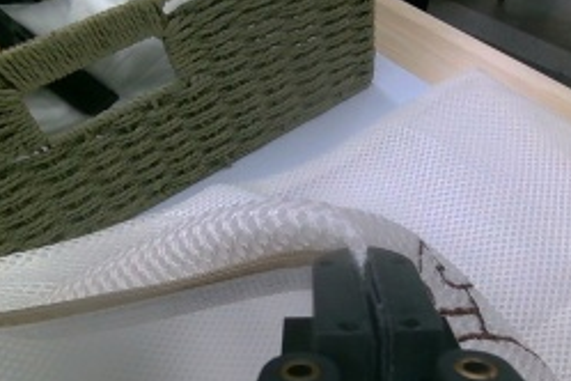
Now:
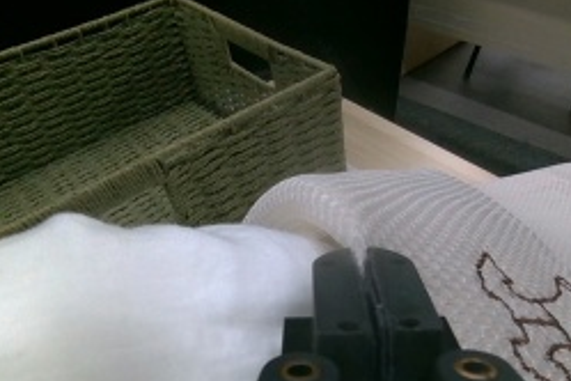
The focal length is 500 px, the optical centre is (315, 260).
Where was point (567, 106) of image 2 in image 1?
out of view
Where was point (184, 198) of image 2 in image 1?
[186, 59]
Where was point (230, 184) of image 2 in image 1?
[240, 50]
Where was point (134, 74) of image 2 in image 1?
out of view
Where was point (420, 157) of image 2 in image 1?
[457, 50]
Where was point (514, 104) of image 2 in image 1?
[551, 30]
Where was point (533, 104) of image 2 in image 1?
out of view
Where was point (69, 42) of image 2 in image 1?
out of view
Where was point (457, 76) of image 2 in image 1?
out of view
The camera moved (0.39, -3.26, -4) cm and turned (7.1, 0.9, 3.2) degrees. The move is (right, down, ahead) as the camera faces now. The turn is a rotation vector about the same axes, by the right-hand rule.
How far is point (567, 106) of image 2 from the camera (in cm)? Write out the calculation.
Same point in image 1: out of view, so can't triangulate
Depth by eye ≈ 167.2 cm
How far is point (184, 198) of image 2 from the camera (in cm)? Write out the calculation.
Same point in image 1: (186, 59)
Lens distortion: small
Without the rotation = (186, 59) rotated by (-7.1, -0.9, -3.2) degrees = (174, 135)
Shift in y = 135 − 198 = -63 px
Pixels from centre = 135 − 260 = -125 px
Depth = (focal length × move down − pixels from centre × move ahead) / shift = (500 × (-3.26) − (-125) × (-4)) / (-63) = (-1630 − 500) / (-63) = -2130 / (-63) = 33.8 cm
